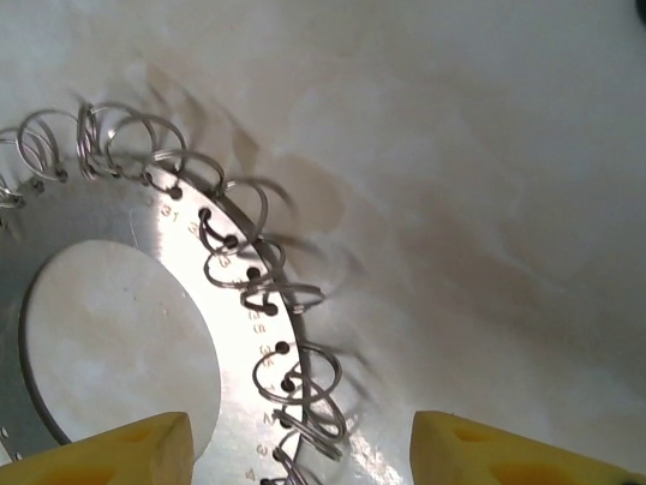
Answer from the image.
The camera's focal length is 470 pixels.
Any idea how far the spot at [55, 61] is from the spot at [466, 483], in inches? 6.6
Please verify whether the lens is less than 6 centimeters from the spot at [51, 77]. no
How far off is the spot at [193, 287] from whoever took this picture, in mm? 145
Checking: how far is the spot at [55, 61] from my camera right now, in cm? 15.3
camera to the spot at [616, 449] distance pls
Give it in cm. 11.5
